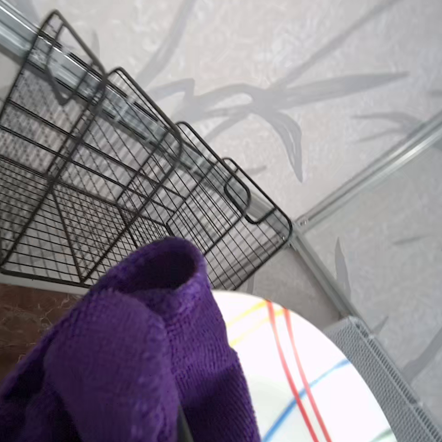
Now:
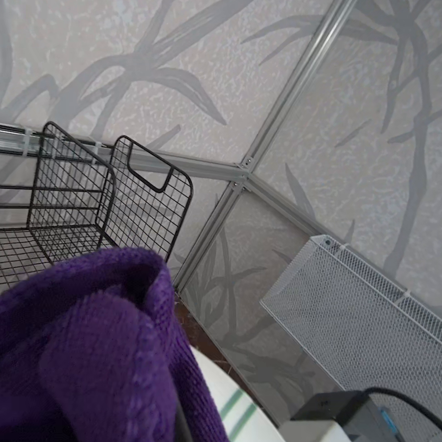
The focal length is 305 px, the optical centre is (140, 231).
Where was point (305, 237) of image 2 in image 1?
[336, 313]
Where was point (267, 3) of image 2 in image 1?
[387, 93]
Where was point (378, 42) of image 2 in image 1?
out of view
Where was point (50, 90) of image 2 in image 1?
[186, 92]
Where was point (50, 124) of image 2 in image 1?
[183, 124]
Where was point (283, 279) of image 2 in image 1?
hidden
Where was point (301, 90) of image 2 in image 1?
[377, 179]
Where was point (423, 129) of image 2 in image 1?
out of view
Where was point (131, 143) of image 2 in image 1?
[236, 169]
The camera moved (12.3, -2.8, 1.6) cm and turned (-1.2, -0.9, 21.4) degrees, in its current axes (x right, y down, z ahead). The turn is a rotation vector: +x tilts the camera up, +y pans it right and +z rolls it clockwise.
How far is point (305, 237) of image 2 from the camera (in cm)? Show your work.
In image 1: (336, 313)
Lens distortion: small, but non-square pixels can throw off triangulation
Depth by eye ~ 70.5 cm
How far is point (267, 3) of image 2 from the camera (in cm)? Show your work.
In image 1: (387, 93)
Lens distortion: small, but non-square pixels can throw off triangulation
Depth by eye ~ 53.6 cm
